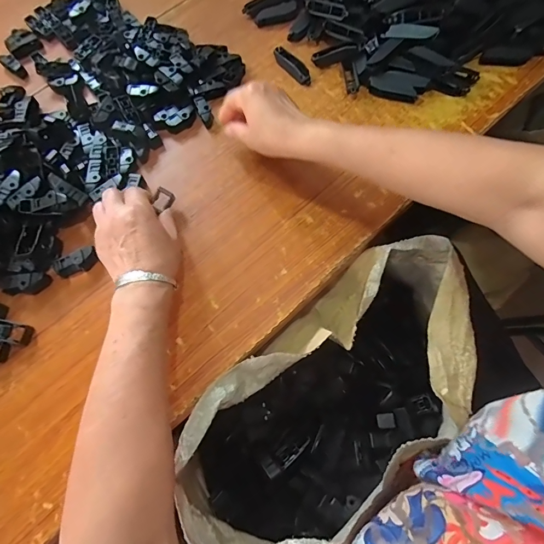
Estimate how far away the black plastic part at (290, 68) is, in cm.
53.8
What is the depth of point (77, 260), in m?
0.425
